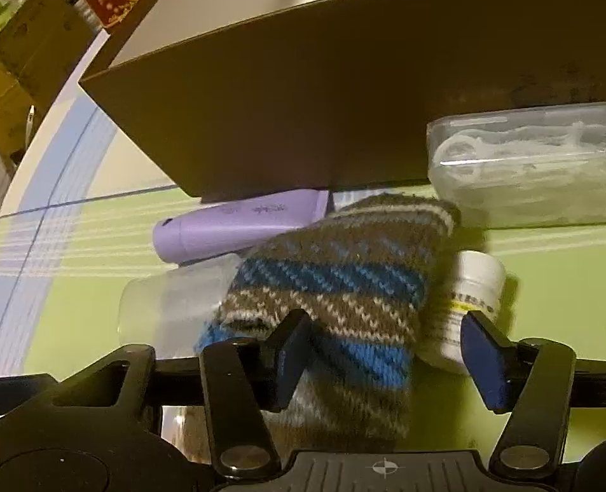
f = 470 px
1. distance camera the surface at 392,226
No need to be exact.
That's 19 cm.
2. So is the surface at 214,128 further from the camera than 52 cm, would you say? Yes or no?
No
3. Can you tell how far the surface at 213,79 is from the camera? No need to be exact.
The depth is 21 cm.
4. how far is the surface at 392,226 from the surface at 184,217 in real life
No need to be exact.
Somewhere around 15 cm.
5. What's the camera depth reading for the surface at 495,61? No need to be exact.
Roughly 16 cm from the viewpoint.
6. Is the surface at 568,161 nearer than 8 cm to the camera or not? Yes or no?
No
7. Compared to the surface at 241,65, how much farther from the lens is the surface at 184,217? No need to be exact.
About 9 cm.
